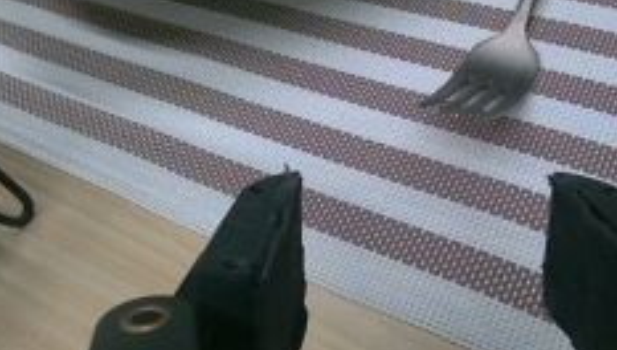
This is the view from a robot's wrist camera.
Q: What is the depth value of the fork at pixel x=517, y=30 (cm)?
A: roughly 18.4 cm
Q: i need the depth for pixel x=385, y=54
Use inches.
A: roughly 7.7 in
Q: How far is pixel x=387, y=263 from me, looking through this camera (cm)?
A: roughly 15.3 cm
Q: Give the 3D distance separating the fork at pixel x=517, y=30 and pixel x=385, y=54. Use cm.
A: roughly 4.5 cm
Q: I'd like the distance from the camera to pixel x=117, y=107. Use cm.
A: roughly 21.3 cm
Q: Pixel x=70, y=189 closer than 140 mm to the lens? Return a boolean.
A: false
